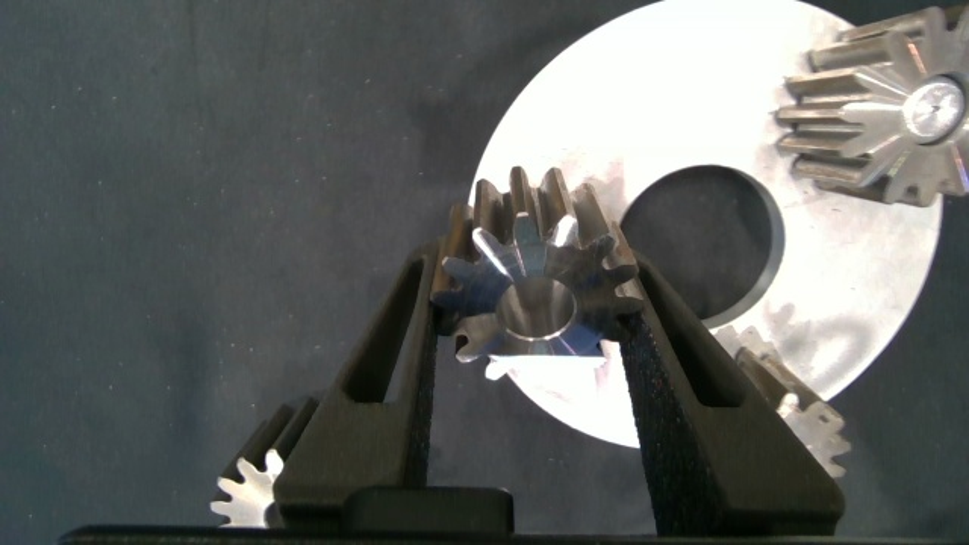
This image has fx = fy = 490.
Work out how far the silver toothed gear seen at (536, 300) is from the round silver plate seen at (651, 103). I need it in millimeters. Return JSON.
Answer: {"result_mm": 72}
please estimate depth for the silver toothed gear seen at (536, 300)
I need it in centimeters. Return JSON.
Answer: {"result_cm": 10.0}
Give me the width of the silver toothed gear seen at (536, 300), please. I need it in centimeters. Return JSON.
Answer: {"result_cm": 3.9}
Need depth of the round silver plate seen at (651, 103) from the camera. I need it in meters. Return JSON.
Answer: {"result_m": 0.135}
